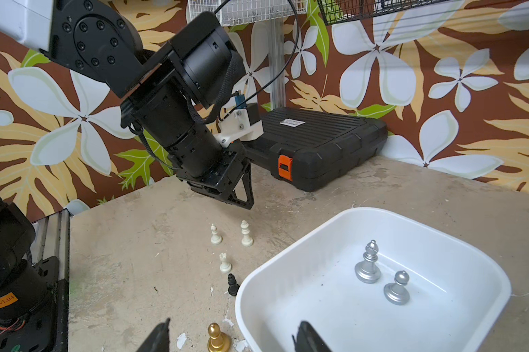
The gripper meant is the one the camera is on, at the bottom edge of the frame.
Q: I want to know the distance between the gripper fingertips and the black case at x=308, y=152. Answer in millimetres.
A: ~423 mm.
Q: Give the two-axis move, ignoring depth, that centers the gripper on the gold pawn. Answer in millimetres.
A: 14 mm left / 154 mm down.
Q: What's the distance from the claw tips to the orange latch? Answer in millimetres.
A: ~441 mm.
